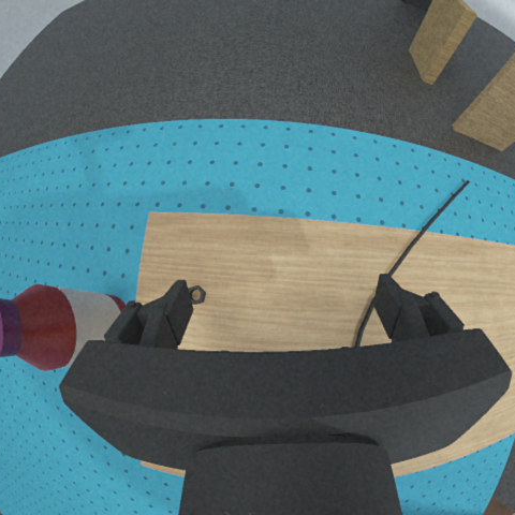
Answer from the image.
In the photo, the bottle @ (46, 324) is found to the left of the gripper.
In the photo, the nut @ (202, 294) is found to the left of the gripper.
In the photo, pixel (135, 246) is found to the left of the gripper.
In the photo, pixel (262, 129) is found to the left of the gripper.
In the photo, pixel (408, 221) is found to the right of the gripper.
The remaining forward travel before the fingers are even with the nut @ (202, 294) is 1.5 in.
